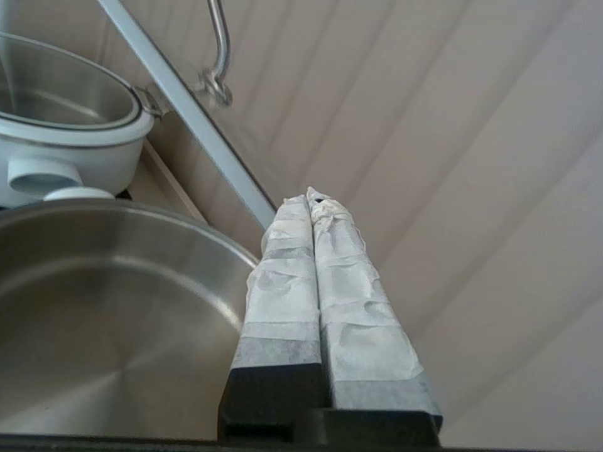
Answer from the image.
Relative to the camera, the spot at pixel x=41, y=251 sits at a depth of 0.392 metres.
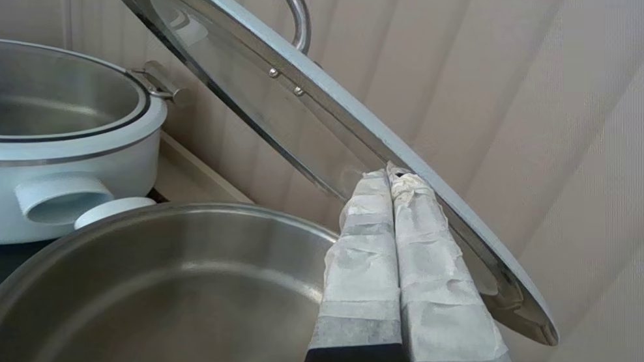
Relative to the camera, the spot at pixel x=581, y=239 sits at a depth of 0.356 metres.
